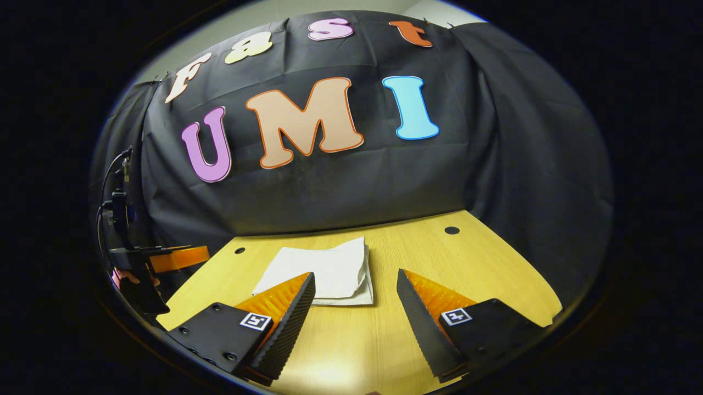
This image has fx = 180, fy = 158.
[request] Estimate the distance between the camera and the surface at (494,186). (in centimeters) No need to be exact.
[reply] About 58 cm from the camera.
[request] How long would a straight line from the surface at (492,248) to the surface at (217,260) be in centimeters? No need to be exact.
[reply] It's about 94 cm.
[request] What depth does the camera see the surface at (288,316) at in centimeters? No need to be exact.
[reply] 8 cm.
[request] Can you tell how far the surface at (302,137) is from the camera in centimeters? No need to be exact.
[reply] That's 49 cm.
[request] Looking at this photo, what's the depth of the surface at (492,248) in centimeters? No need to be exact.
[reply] The depth is 37 cm.
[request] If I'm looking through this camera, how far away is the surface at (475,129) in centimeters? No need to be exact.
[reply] 51 cm.
